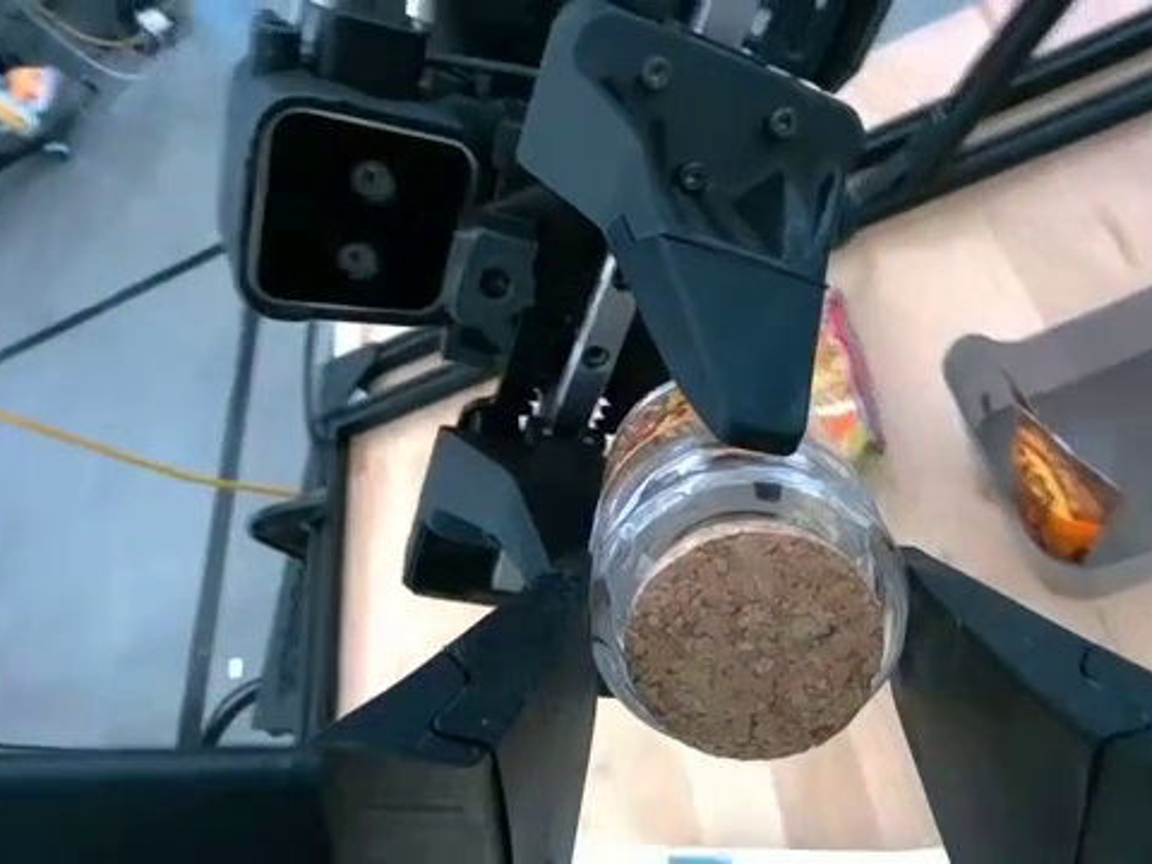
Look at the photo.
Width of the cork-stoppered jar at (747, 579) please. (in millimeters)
40

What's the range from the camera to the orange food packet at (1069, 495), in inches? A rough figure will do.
13

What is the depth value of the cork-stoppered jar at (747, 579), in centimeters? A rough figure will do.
9

